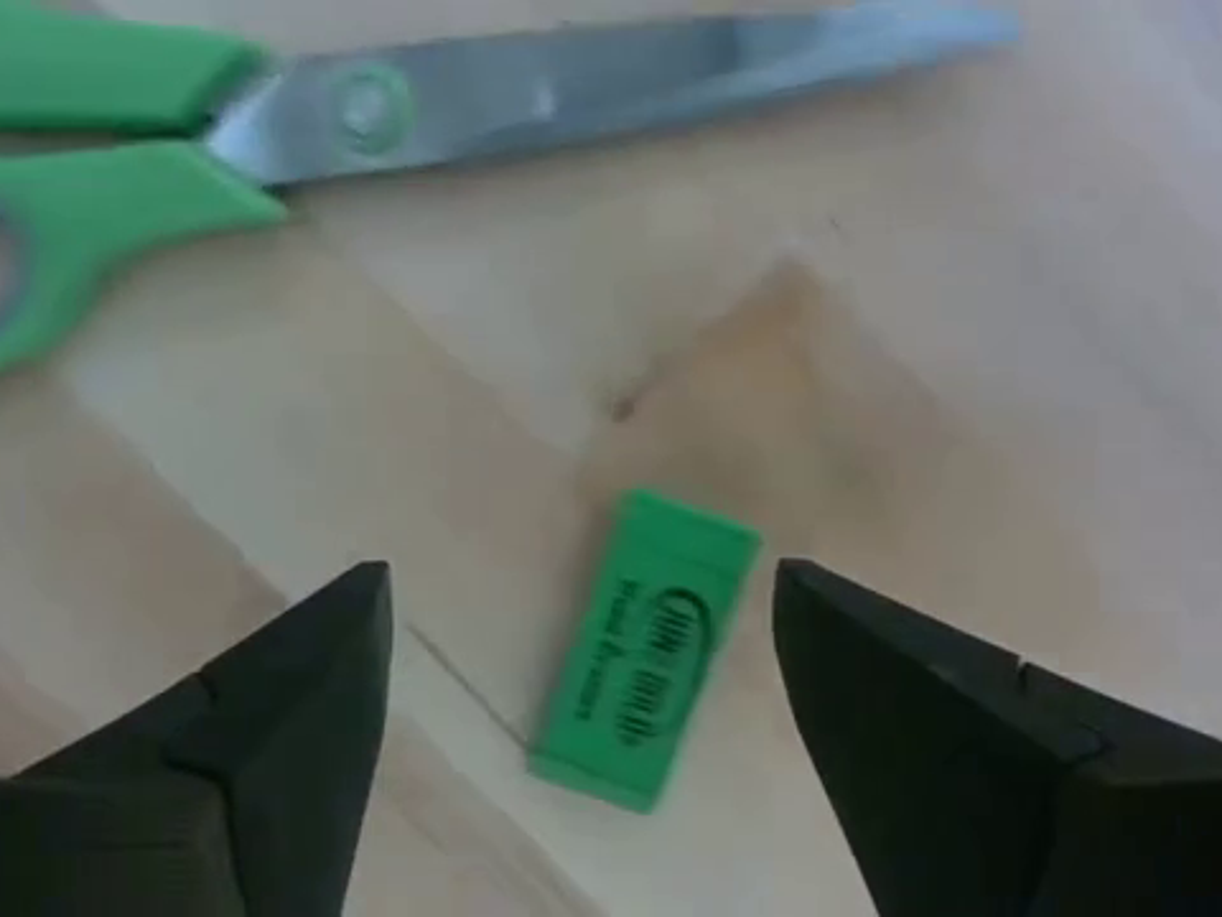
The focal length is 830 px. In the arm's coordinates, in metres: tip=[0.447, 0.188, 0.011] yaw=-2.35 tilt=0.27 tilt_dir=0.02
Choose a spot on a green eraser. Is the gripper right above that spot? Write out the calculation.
Green eraser: pixel (645, 648)
Spot straight below the gripper: (621, 570)
Offset right in the picture ≈ 0.003 m
Offset up in the picture ≈ -0.012 m
Picture right, in the arm's axes = (cos(yaw), sin(yaw)) = (cos(-2.35), sin(-2.35)) = (-0.703, -0.711)
Picture up, in the arm's axes = (-sin(yaw), cos(yaw)) = (0.711, -0.703)
Move = offset right · picture right + offset up · picture up = 0.003 · (-0.703, -0.711) + (-0.012) · (0.711, -0.703) = (-0.011, 0.006) m
New position = tip + move = (0.447, 0.188) + (-0.011, 0.006) = (0.436, 0.194) m
Distance to move = √((-0.011)² + 0.006²) = 0.013 m
Lined up (within 0.02 m)? 0.013 < 0.02, so yes
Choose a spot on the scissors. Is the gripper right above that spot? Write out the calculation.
Scissors: pixel (49, 154)
Spot straight below the gripper: (621, 570)
Offset right in the picture ≈ -0.088 m
Offset up in the picture ≈ 0.061 m
Picture right, in the arm's axes = (cos(yaw), sin(yaw)) = (cos(-2.35), sin(-2.35)) = (-0.703, -0.711)
Picture up, in the arm's axes = (-sin(yaw), cos(yaw)) = (0.711, -0.703)
Move = offset right · picture right + offset up · picture up = -0.088 · (-0.703, -0.711) + 0.061 · (0.711, -0.703) = (0.105, 0.020) m
New position = tip + move = (0.447, 0.188) + (0.105, 0.020) = (0.552, 0.208) m
Distance to move = √(0.105² + 0.020²) = 0.107 m
Lined up (within 0.02 m)? 0.107 ≥ 0.02, so no
